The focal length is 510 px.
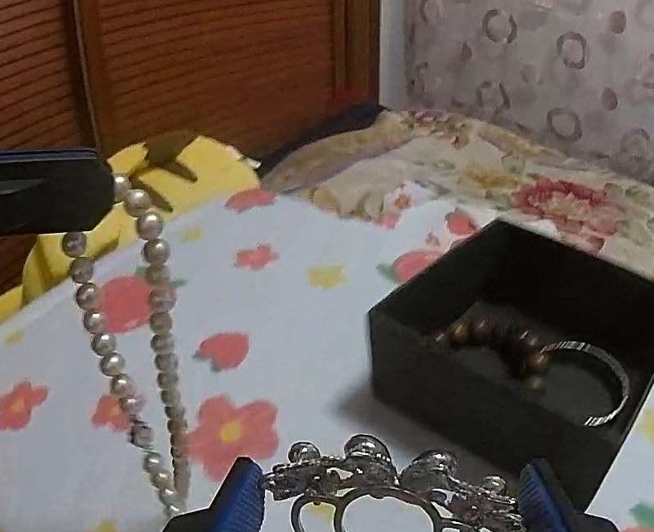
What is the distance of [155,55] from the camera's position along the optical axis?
899mm

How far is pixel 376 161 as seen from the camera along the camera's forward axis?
1148 mm

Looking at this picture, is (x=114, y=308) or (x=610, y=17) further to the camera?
(x=610, y=17)

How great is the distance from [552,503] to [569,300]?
0.219 meters

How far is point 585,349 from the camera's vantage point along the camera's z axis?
26.5 centimetres

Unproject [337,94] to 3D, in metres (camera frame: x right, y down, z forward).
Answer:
(0.019, -0.477, 1.361)

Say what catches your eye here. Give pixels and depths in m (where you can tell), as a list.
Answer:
- black box (526, 314): 0.301 m
- silver hair comb (385, 489): 0.113 m
- bed (6, 471): 0.234 m
- pearl necklace (164, 322)

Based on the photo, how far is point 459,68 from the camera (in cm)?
208.6

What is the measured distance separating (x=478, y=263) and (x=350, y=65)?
3.918 ft

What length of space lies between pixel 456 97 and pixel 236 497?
229.6 cm

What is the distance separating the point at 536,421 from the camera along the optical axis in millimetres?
184

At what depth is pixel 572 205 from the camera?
3.482ft

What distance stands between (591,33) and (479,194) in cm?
112.1

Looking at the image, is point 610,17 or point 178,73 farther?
point 610,17

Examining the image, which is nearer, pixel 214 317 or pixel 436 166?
pixel 214 317

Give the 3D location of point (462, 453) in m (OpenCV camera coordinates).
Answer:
(0.064, 0.089, 0.226)

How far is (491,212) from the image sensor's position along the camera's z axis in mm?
969

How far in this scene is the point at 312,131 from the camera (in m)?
1.276
